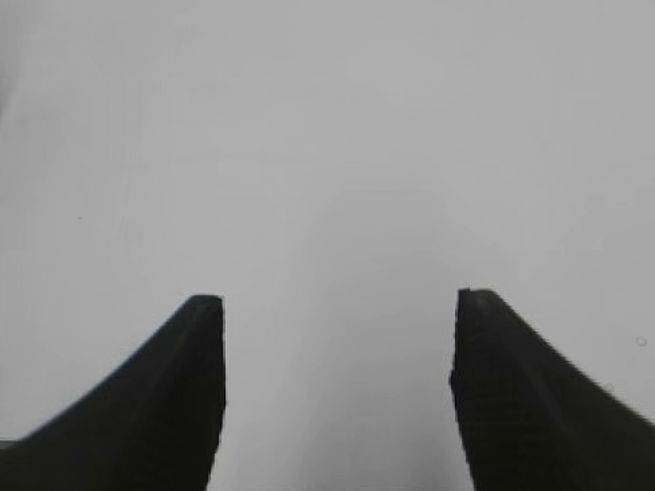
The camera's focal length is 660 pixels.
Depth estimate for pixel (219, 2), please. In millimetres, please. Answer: I'd estimate 518 millimetres.
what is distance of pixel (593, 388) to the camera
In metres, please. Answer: Somewhere near 0.086 metres.
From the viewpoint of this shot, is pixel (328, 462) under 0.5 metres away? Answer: yes
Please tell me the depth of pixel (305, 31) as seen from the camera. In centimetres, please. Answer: 50.6 centimetres or so.
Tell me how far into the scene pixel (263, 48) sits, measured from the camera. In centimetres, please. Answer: I'd say 49.4 centimetres.
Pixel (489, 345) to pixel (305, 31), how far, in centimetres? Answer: Somewhere around 44.9 centimetres.
